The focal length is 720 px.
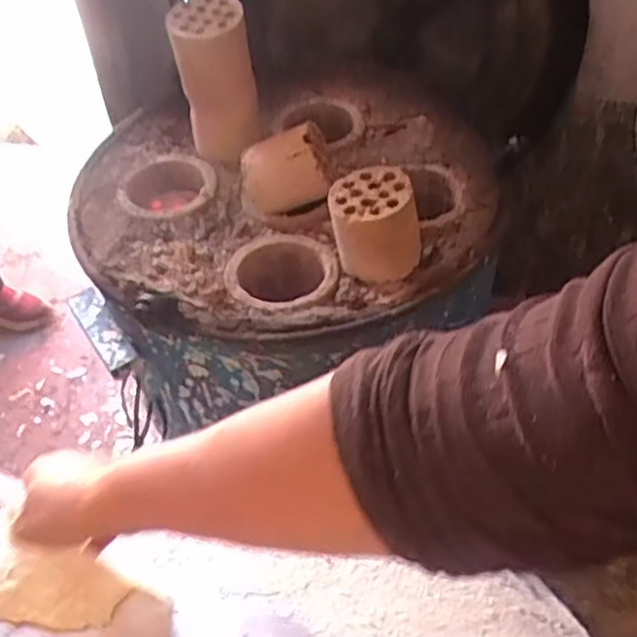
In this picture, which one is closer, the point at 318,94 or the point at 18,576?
the point at 18,576

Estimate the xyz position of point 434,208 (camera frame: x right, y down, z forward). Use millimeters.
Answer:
(172, -163, 1068)

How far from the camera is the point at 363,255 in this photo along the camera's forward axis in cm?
85.2

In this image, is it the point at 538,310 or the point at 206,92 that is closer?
the point at 538,310

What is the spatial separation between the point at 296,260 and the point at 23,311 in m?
1.06

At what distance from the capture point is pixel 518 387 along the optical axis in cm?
23.6

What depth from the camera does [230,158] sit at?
1.09 metres

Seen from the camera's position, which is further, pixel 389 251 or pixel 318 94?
pixel 318 94

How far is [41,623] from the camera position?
54.0 cm

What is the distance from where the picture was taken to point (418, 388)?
27.3cm

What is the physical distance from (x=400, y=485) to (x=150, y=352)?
667 millimetres

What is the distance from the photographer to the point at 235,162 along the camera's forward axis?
109.0 centimetres

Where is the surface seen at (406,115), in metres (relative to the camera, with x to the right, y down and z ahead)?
(0.138, -0.318, 1.135)

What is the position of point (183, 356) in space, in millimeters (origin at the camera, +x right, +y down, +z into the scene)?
(-161, 46, 856)

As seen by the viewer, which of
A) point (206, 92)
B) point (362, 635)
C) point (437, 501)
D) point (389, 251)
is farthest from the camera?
point (206, 92)

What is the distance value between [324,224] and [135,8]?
0.84 m

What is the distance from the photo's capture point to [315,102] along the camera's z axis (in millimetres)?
1166

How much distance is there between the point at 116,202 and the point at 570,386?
0.89 m

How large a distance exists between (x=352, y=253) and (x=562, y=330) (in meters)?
0.63

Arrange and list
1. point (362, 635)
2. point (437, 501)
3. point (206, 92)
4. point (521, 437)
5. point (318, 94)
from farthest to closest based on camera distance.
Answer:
1. point (318, 94)
2. point (206, 92)
3. point (362, 635)
4. point (437, 501)
5. point (521, 437)

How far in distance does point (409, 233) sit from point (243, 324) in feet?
0.76

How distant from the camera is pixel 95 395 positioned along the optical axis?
5.453 feet

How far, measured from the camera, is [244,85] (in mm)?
1016
